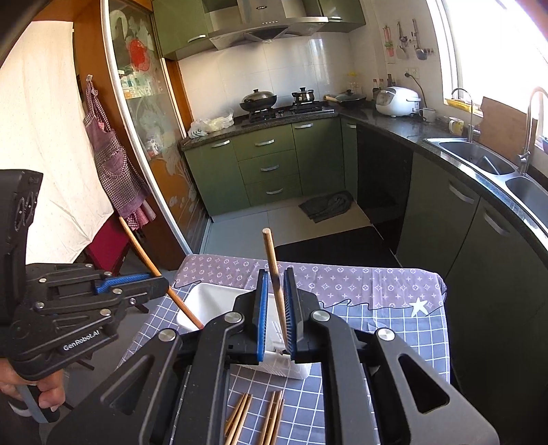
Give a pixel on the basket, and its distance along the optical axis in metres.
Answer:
(209,294), 0.244 metres

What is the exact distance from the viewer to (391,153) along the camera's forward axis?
91.5 centimetres

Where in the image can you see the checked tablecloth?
(403, 333)

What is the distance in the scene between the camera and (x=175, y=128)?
1.464 m

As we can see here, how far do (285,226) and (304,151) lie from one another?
2.084 feet

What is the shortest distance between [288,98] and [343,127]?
0.704 meters

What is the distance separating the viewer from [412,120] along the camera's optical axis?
3.302 ft

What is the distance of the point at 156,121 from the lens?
3.824 ft

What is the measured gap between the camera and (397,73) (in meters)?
1.110

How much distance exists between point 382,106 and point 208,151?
1.331 meters

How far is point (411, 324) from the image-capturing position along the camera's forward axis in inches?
10.68

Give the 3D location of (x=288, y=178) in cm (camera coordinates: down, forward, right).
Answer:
(-39.8, 175.5, 13.7)

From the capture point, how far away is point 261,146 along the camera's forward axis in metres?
1.557

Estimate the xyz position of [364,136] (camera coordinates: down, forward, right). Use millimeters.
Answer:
(-562, 1156, 586)

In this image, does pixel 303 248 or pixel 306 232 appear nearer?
pixel 303 248

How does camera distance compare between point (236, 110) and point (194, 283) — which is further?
point (236, 110)

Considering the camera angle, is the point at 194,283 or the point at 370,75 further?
the point at 370,75

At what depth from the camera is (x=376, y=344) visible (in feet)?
0.202

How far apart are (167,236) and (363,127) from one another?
1459 mm
